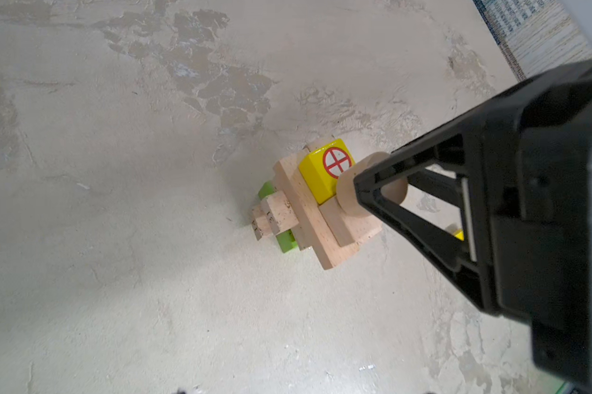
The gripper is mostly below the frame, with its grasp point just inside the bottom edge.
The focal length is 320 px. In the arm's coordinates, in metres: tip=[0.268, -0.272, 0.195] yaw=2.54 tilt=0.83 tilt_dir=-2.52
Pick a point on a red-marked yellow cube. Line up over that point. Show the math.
Red-marked yellow cube: at (329, 160)
Where the gripper would land: (221, 333)
Error right in the picture ≈ 0.045 m
Error up in the picture ≈ 0.102 m
Picture right, in the arm's axes = (cos(yaw), sin(yaw)) = (cos(2.54), sin(2.54)) = (-0.824, 0.566)
Picture up, in the arm's axes = (-sin(yaw), cos(yaw)) = (-0.566, -0.824)
Move = error right × picture right + error up × picture up = 0.045 × (-0.824, 0.566) + 0.102 × (-0.566, -0.824) = (-0.095, -0.059) m
Target = tip + move = (0.268, -0.272) + (-0.095, -0.059) = (0.173, -0.331) m
Length of the move = √((-0.095)² + (-0.059)²) = 0.112 m
Lined up before moving (within 0.02 m)? 0.112 ≥ 0.02, so no
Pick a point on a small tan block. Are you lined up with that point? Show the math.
Small tan block: at (276, 205)
Where the gripper would land: (221, 333)
Error right in the picture ≈ 0.020 m
Error up in the picture ≈ 0.082 m
Picture right, in the arm's axes = (cos(yaw), sin(yaw)) = (cos(2.54), sin(2.54)) = (-0.824, 0.566)
Picture up, in the arm's axes = (-sin(yaw), cos(yaw)) = (-0.566, -0.824)
Move = error right × picture right + error up × picture up = 0.020 × (-0.824, 0.566) + 0.082 × (-0.566, -0.824) = (-0.063, -0.056) m
Target = tip + move = (0.268, -0.272) + (-0.063, -0.056) = (0.205, -0.328) m
Length of the move = √((-0.063)² + (-0.056)²) = 0.084 m
Lined up (within 0.02 m)? 0.084 ≥ 0.02, so no
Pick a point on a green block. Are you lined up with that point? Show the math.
Green block: at (286, 246)
Where the gripper would land: (221, 333)
Error right in the picture ≈ 0.053 m
Error up in the picture ≈ 0.069 m
Picture right, in the arm's axes = (cos(yaw), sin(yaw)) = (cos(2.54), sin(2.54)) = (-0.824, 0.566)
Picture up, in the arm's axes = (-sin(yaw), cos(yaw)) = (-0.566, -0.824)
Move = error right × picture right + error up × picture up = 0.053 × (-0.824, 0.566) + 0.069 × (-0.566, -0.824) = (-0.083, -0.027) m
Target = tip + move = (0.268, -0.272) + (-0.083, -0.027) = (0.185, -0.299) m
Length of the move = √((-0.083)² + (-0.027)²) = 0.087 m
Lined up (within 0.02 m)? 0.087 ≥ 0.02, so no
